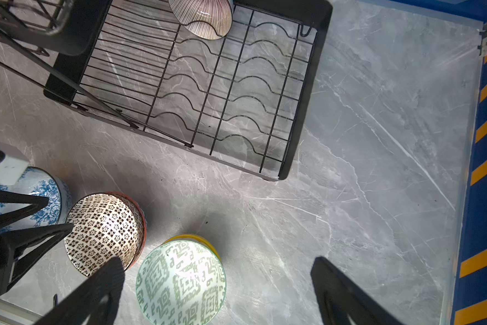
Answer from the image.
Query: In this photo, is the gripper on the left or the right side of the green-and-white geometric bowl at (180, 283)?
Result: right
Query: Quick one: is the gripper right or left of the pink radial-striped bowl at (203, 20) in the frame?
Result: right
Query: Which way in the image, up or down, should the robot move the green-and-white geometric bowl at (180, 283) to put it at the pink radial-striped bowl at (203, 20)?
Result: up
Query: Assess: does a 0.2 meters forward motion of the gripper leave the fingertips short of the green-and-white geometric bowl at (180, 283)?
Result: no
